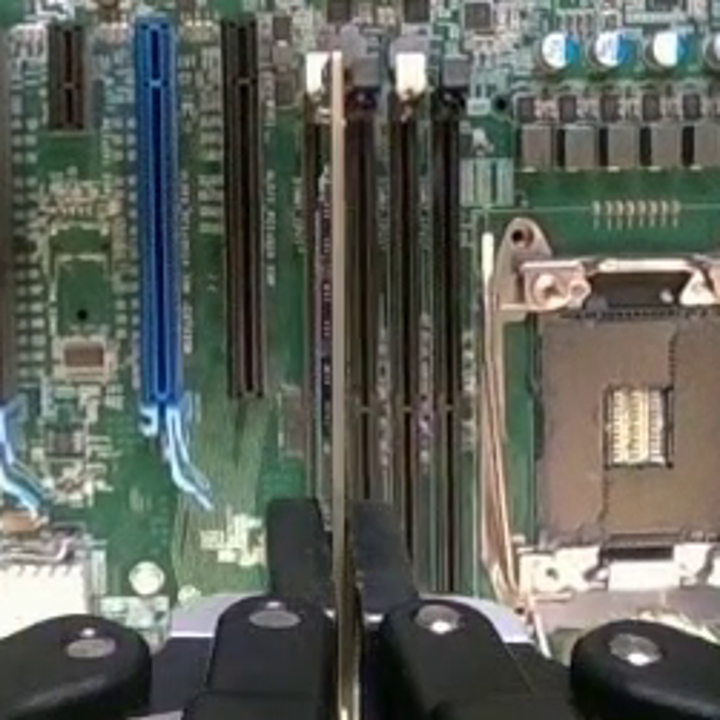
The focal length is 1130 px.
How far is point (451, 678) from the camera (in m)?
0.099
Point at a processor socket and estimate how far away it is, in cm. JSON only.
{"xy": [638, 420], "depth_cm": 27.3}
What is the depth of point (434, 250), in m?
0.270
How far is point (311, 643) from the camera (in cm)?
10.6
